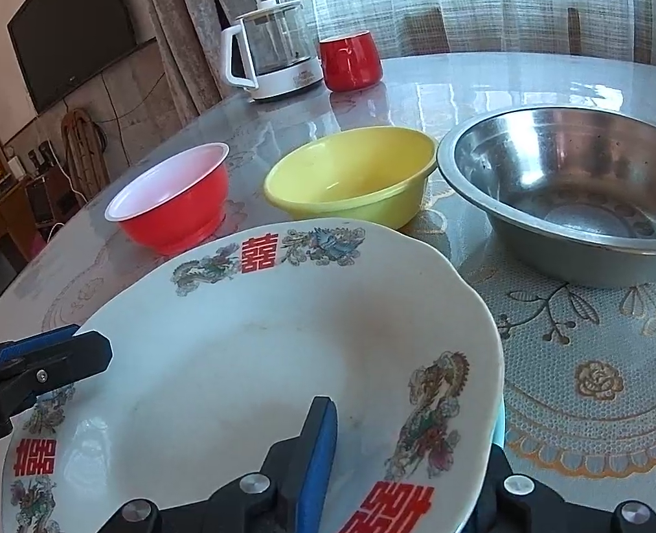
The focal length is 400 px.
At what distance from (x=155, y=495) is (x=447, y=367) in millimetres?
127

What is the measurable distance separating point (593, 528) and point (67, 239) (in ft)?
1.906

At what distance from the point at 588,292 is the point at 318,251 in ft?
0.447

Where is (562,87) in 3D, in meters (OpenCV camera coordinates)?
(0.296, -0.246, 0.421)

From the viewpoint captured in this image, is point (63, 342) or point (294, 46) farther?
point (294, 46)

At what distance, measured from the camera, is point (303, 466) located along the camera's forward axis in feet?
0.274

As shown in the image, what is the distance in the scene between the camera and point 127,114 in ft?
4.958

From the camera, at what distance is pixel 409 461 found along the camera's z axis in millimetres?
92

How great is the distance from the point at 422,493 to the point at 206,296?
14.8cm

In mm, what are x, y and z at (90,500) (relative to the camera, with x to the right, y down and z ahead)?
(-105, 92, 124)

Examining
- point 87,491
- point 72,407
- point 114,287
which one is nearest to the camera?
point 87,491

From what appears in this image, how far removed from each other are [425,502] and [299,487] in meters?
0.028

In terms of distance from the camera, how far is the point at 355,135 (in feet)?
0.966

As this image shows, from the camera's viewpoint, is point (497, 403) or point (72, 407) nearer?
point (497, 403)

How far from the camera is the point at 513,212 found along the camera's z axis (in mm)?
149

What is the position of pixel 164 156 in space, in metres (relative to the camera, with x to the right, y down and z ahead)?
(-0.263, -0.177, 0.583)

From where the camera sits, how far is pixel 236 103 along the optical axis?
734 mm

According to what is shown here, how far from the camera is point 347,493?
100mm

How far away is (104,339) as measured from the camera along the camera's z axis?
0.163 metres

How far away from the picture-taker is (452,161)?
0.643 ft

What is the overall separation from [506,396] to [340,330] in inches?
2.89

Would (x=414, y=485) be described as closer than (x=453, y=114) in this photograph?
Yes

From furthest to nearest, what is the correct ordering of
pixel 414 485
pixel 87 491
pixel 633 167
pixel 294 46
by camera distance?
pixel 294 46
pixel 633 167
pixel 87 491
pixel 414 485
